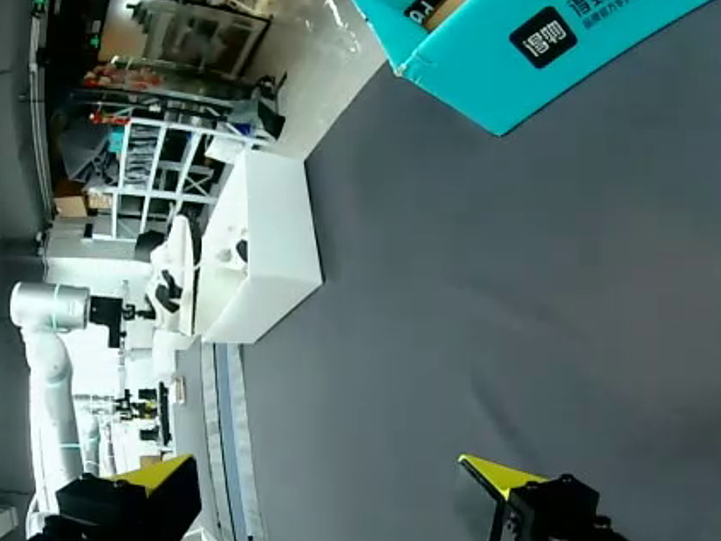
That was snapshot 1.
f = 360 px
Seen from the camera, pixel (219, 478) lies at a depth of 1154 millimeters.
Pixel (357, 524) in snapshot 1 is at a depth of 470 millimeters.
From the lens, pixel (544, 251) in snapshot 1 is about 319 millimeters away.
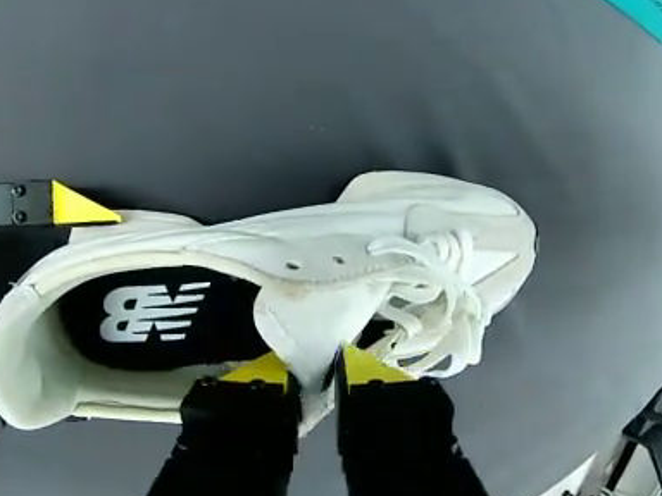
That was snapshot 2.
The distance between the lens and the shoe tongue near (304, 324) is 107 millimeters.
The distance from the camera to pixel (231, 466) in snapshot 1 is 1079 millimeters.
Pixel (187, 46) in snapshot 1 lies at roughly 4179 millimeters from the camera.
